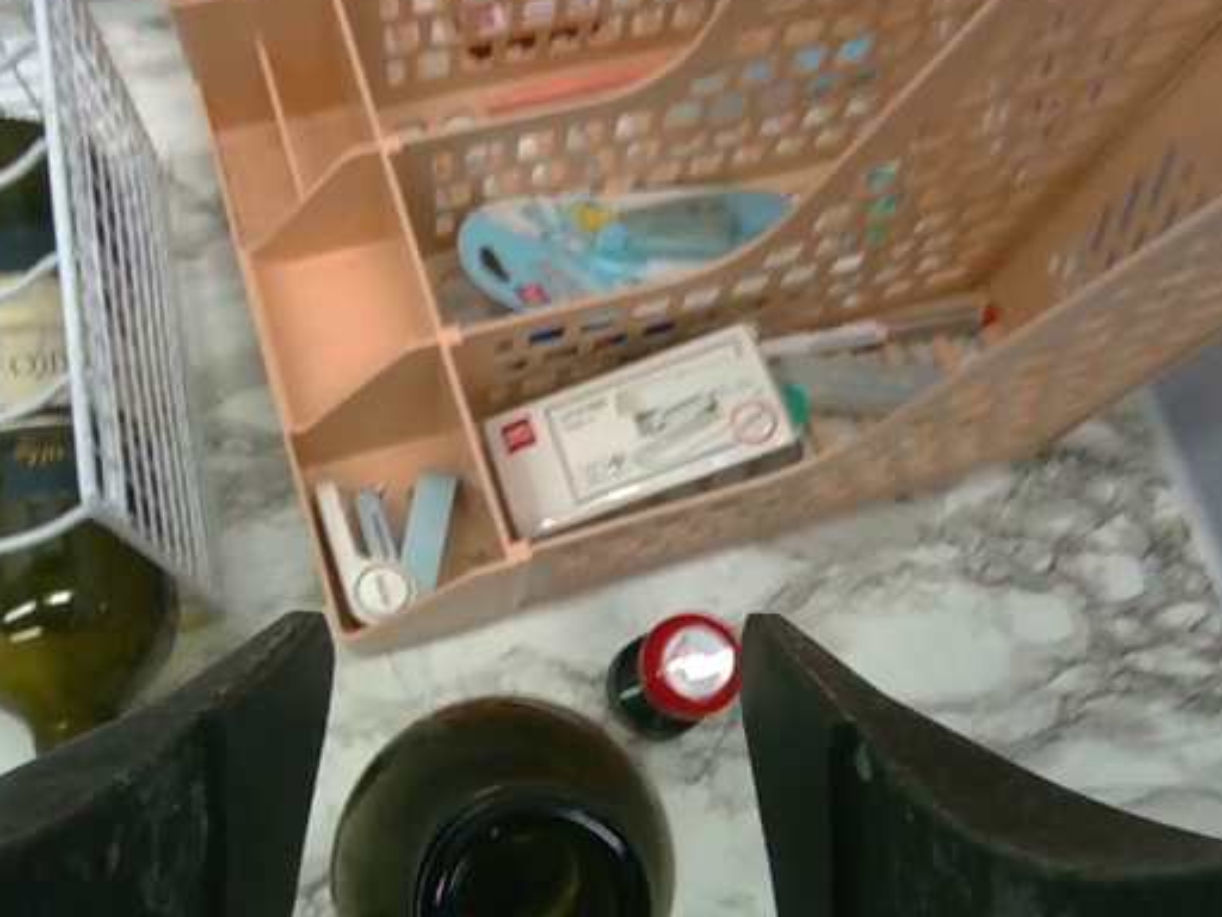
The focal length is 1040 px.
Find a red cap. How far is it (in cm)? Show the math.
Pixel: (693, 643)
Opposite edges: (689, 614), (689, 719)
Apparent size = 719 - 614 = 105 px
Real size ~ 3.5 cm
Distance = focal length * real size / apparent size = 1040 * 3.5 / 105 = 34.7 cm
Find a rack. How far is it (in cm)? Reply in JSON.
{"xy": [1087, 122], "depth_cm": 35.3}
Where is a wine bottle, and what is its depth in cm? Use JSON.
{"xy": [60, 612], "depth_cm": 33.3}
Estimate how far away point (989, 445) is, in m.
0.416
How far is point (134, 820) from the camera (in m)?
0.084
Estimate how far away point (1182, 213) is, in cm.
35.6
